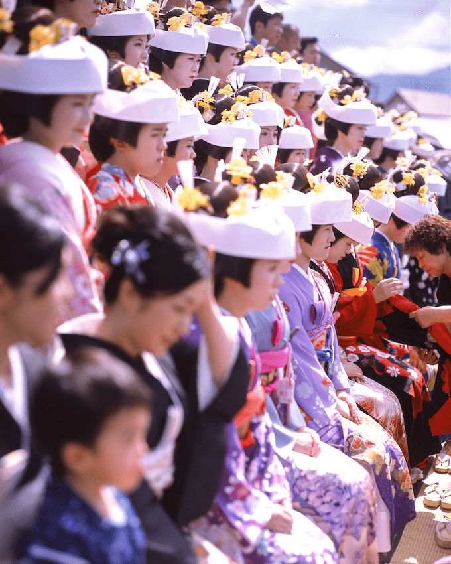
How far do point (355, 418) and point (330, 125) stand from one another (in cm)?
314

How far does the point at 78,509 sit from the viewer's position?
49.9 inches

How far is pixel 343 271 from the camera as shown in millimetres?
3838

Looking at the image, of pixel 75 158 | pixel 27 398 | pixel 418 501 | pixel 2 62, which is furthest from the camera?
pixel 418 501

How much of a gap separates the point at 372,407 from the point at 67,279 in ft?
7.63

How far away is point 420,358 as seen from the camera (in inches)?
168

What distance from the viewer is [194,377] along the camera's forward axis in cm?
171

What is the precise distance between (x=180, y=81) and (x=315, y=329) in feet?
5.91

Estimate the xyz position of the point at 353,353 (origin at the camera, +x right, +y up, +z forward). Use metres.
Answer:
(0.82, -0.46, 3.83)

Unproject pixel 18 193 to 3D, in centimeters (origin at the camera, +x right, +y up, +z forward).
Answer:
(-46, 20, 132)

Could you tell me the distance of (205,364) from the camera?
1695 mm

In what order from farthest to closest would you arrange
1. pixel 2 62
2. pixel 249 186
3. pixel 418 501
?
pixel 418 501 → pixel 249 186 → pixel 2 62

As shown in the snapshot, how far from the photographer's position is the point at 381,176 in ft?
15.9

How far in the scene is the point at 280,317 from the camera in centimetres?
256

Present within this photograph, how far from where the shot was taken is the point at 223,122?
3.24 m

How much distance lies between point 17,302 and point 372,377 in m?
2.89

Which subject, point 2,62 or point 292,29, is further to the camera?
point 292,29

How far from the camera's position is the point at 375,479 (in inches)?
113

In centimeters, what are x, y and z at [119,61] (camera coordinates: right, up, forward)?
(-42, 87, 236)

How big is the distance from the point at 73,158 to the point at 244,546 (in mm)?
1678

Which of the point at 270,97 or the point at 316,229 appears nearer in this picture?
the point at 316,229

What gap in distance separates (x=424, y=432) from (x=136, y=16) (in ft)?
10.1

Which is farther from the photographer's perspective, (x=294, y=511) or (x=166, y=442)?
(x=294, y=511)
